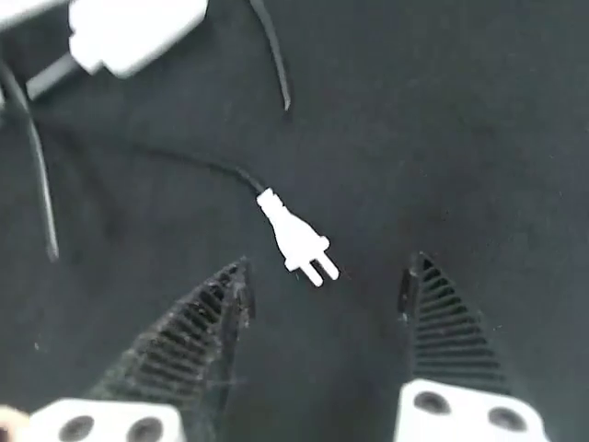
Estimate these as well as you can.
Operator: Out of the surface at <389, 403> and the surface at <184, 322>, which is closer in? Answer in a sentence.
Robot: When the surface at <389, 403> and the surface at <184, 322> are compared by distance to the camera, the closer is the surface at <184, 322>.
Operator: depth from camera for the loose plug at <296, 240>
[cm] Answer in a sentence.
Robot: In this image, the depth of the loose plug at <296, 240> is roughly 21.1 centimetres.
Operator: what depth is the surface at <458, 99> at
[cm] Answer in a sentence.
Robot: The depth of the surface at <458, 99> is 23.1 centimetres.
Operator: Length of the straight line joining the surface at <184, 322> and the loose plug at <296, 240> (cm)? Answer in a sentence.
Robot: The surface at <184, 322> and the loose plug at <296, 240> sit about 11.4 centimetres from each other.
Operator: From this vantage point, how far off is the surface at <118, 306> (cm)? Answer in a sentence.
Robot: The surface at <118, 306> sits 18.9 centimetres from the camera.
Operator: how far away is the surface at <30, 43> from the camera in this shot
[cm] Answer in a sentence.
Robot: In camera coordinates, the surface at <30, 43> has a depth of 17.0 centimetres.
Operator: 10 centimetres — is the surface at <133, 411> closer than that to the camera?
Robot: Yes.
